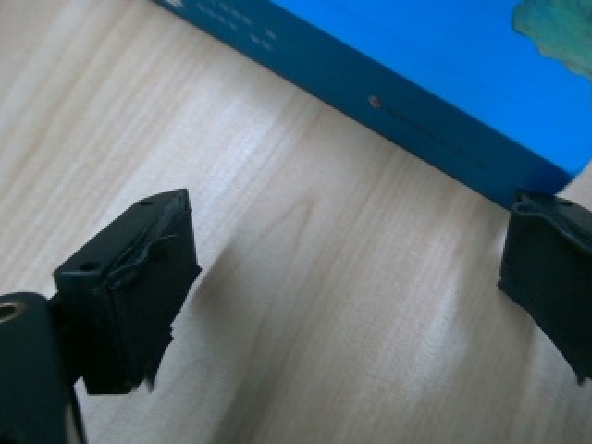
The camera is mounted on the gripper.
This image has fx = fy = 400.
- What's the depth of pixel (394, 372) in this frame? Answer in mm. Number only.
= 93
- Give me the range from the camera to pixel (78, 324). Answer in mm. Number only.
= 65
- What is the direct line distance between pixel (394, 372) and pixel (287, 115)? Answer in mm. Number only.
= 77
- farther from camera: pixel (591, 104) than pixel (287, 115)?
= no
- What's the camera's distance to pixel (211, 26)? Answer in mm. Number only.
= 128
